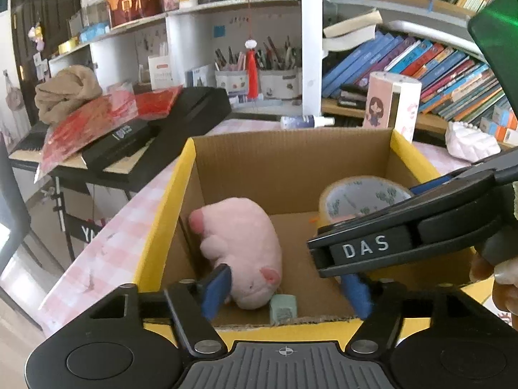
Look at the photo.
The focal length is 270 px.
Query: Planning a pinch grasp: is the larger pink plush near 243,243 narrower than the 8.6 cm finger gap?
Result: yes
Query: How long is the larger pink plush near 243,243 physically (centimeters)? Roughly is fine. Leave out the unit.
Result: 10
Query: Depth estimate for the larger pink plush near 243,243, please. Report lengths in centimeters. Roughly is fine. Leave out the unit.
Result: 22
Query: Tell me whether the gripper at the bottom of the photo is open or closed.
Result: It is open.
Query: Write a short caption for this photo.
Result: Gripper reaching toward a box holding a pink plush toy
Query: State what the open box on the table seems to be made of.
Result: The open box seems to be made of cardboard.
